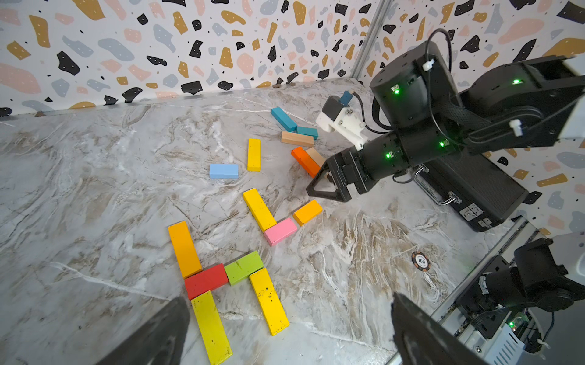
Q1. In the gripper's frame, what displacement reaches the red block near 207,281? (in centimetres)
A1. 12.8 centimetres left, then 17.6 centimetres down, then 16.3 centimetres forward

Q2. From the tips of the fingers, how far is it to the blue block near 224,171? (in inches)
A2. 15.0 inches

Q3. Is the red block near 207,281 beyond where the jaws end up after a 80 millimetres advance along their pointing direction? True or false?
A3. true

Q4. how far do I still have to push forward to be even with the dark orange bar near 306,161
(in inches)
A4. 16.5 inches

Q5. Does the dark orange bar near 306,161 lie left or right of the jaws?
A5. right

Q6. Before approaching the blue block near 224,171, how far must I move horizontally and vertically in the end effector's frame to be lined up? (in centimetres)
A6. 13.8 centimetres left, then 7.7 centimetres down

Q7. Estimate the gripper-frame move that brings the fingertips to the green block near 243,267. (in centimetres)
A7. 7.5 centimetres left, then 17.5 centimetres down, then 18.8 centimetres forward

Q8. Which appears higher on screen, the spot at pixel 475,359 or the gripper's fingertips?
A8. the gripper's fingertips

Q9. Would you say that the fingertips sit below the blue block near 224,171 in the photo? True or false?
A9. true

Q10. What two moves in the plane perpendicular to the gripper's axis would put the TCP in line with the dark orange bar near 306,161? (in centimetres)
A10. 4.3 centimetres right, then 8.3 centimetres down

